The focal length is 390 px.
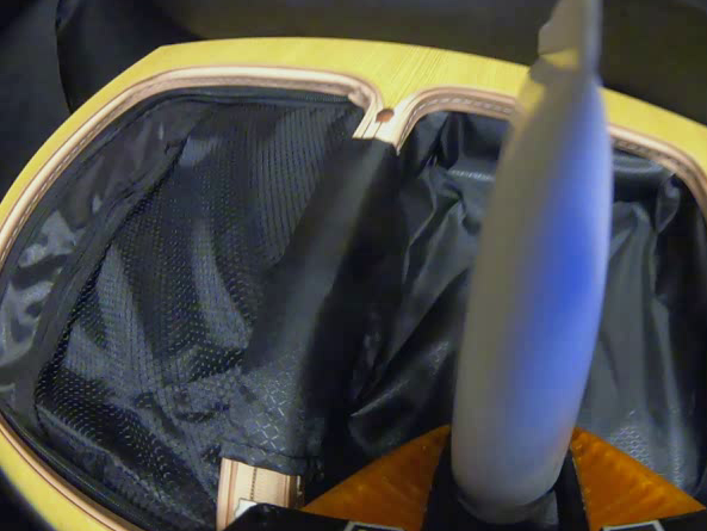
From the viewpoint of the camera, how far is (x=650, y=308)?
7.15 inches

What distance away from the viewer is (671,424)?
0.440 feet

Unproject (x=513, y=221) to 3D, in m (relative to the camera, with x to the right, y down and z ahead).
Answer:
(0.034, -0.011, 0.076)

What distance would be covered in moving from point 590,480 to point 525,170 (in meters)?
0.101

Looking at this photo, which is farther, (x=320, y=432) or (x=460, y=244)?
(x=460, y=244)

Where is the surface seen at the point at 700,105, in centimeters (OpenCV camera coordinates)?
(43.2, -26.5, 31.1)

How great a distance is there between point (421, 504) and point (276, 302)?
0.308 ft

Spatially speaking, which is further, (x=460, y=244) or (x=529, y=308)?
(x=460, y=244)

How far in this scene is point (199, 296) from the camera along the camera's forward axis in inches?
6.75

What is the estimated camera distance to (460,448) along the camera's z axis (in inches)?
3.80

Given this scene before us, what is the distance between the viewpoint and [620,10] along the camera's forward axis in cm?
25.6

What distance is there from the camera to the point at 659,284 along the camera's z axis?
0.189 metres

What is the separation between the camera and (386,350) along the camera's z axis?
7.12 inches

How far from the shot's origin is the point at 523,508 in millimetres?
89

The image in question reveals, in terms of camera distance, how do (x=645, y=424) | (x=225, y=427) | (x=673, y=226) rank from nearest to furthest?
(x=225, y=427), (x=645, y=424), (x=673, y=226)

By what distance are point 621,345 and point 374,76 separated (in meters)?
0.360

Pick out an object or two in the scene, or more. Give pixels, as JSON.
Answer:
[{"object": "suitcase", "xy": [144, 301]}]

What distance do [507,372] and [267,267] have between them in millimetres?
126
